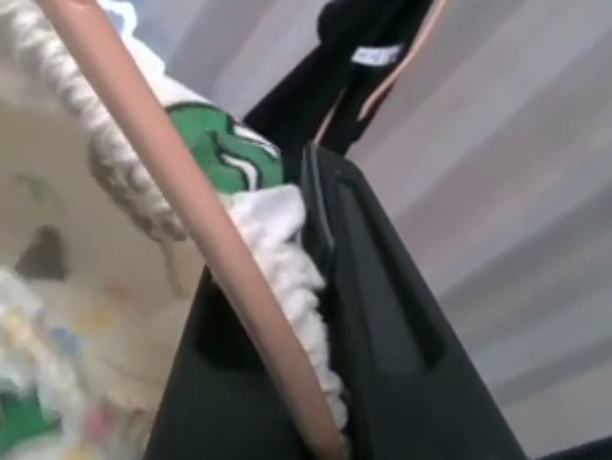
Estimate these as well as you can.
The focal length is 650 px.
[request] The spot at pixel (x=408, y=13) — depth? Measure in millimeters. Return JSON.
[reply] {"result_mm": 461}
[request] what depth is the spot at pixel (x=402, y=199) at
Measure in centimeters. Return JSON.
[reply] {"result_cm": 123.8}
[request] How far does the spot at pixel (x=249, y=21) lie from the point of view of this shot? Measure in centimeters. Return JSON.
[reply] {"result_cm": 150.3}
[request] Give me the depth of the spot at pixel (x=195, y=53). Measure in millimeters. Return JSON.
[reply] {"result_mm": 1664}
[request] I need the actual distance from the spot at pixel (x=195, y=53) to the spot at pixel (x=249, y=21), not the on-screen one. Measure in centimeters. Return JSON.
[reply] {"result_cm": 22.7}
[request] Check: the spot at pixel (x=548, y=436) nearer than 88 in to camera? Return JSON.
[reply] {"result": true}
